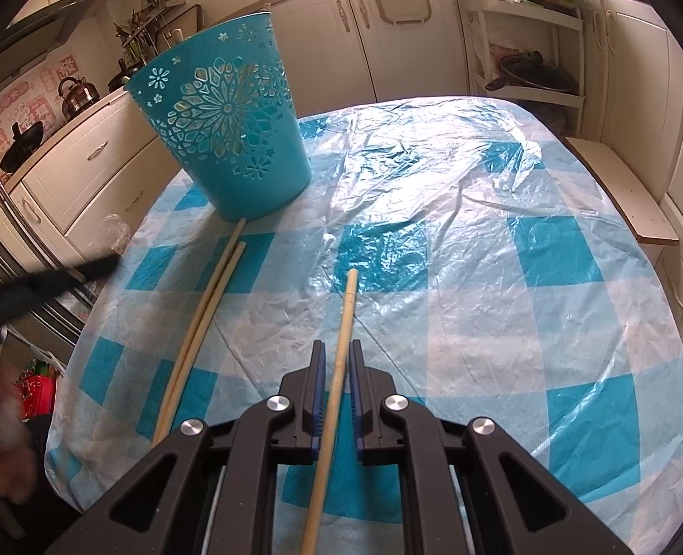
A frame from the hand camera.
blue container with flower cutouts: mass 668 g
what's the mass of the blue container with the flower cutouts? 668 g
If I'm looking through this camera, how far away is the point @ <229, 127>, in cm? No need to be exact. approximately 16 cm
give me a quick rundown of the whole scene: A kitchen table with a shiny blue and white checked plastic cover sits in front of the gripper. There are thin wooden sticks on it, one of them between the gripper jaws, and a blue container with flower-shaped cutouts toward the back left. Cream cabinets, a kettle and some pans are in the background.
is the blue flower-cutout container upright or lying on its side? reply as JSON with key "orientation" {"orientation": "upright"}
